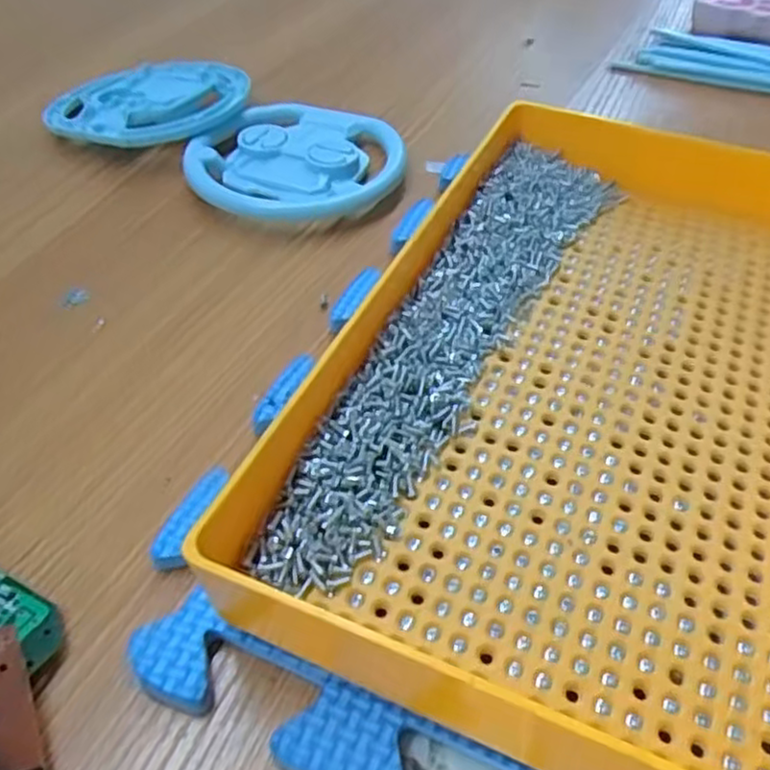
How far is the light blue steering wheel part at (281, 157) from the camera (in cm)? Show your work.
Edges: (182, 164), (406, 164)
Physical span ≈ 10.9 cm
Apparent span = 406 - 182 = 224 px
Focal length ≈ 720 px
Depth = focal length * physical span / apparent span = 720 * 10.9 / 224 = 35.0 cm
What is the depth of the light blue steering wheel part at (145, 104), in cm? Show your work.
Edges: (43, 125), (250, 83)
Physical span ≈ 11.1 cm
Apparent span = sqrt((250 - 43)^2 + (125 - 83)^2) = 211 px
Depth = focal length * physical span / apparent span = 720 * 11.1 / 211 = 37.9 cm
